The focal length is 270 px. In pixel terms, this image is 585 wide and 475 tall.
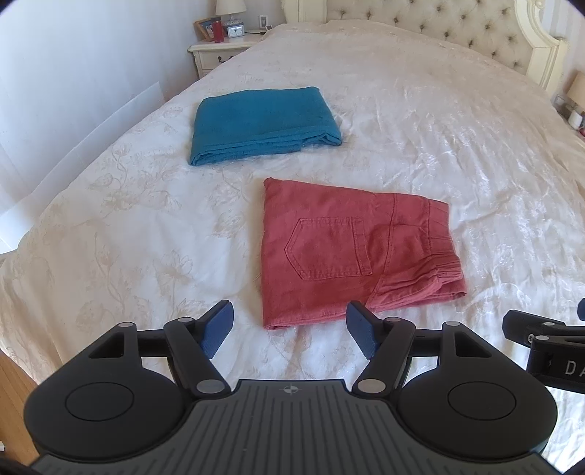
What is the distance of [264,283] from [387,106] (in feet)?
2.017

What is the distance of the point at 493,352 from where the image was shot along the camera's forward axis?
0.065 m

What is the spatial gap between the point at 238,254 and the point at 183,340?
32.5cm

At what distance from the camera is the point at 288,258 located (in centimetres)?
37.8

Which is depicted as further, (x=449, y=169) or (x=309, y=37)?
(x=309, y=37)

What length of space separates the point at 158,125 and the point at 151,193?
0.248 m

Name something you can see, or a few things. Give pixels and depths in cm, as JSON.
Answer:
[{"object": "folded blue cloth", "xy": [261, 122], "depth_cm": 56.2}, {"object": "red pants", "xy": [350, 252], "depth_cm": 38.6}]

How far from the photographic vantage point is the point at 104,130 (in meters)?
1.039

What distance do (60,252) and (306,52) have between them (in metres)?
1.070

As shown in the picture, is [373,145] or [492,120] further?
[492,120]

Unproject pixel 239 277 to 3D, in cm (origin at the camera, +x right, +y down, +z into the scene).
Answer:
(-7.3, 4.7, 38.7)

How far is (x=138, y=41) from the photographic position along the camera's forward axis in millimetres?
966

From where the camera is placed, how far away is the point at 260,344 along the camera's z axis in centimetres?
33.0

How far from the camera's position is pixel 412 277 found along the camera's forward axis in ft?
1.131

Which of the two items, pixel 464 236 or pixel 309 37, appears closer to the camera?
pixel 464 236

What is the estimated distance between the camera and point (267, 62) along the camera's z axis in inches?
32.97

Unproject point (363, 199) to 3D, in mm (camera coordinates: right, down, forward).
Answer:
(117, -72, 422)

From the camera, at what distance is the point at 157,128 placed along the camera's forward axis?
579 mm
